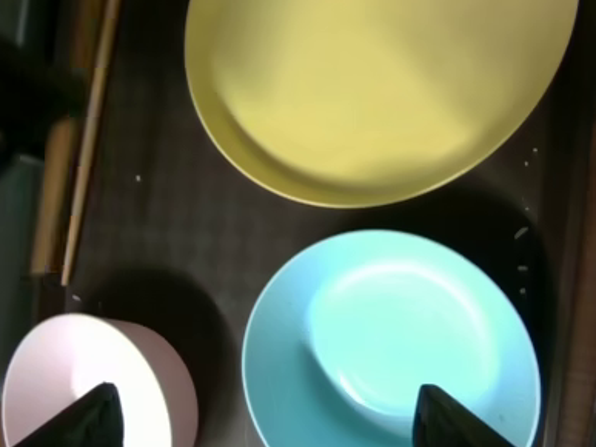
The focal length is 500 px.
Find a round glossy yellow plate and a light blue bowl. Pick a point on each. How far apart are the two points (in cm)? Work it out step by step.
Round glossy yellow plate: at (370, 71), depth ≈ 24.9 cm
Light blue bowl: at (381, 318), depth ≈ 24.3 cm
Difference in the image plane ≈ 12.2 cm
Depth difference = 24.9 − 24.3 = 0.6 cm
Straight-line distance = √(difference in the image plane² + depth difference²) = √(12.2² + 0.6²) = 12.2 cm
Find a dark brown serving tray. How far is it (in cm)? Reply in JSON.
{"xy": [193, 236], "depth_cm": 29.1}
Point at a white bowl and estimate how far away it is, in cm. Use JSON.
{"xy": [79, 352], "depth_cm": 30.1}
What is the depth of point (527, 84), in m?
0.212
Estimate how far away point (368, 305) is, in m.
0.246
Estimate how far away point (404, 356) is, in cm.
23.9
